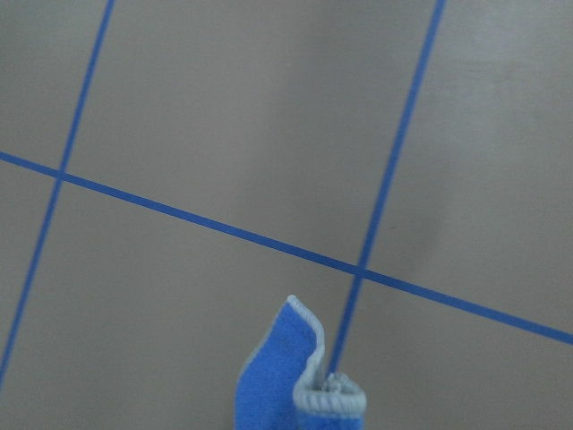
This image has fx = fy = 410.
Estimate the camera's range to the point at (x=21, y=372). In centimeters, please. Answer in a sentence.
Looking through the camera, the point at (x=21, y=372) is about 52.2 centimeters away.
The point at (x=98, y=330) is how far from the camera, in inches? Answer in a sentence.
The point at (x=98, y=330) lies at roughly 19.9 inches from the camera.
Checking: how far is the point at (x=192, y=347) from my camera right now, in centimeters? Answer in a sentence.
Along the camera's viewing axis, the point at (x=192, y=347) is 48.3 centimeters out.
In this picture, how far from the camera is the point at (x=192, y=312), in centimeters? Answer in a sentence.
Seen from the camera, the point at (x=192, y=312) lies at a depth of 48.5 centimeters.
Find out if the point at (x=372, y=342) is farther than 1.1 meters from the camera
no
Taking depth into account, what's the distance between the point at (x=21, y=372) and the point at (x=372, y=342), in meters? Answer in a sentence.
The vector from the point at (x=21, y=372) to the point at (x=372, y=342) has a length of 0.440 meters.
